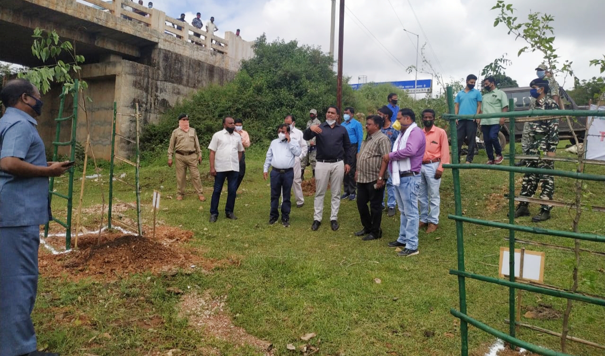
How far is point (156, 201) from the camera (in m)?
5.13
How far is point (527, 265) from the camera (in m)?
2.83
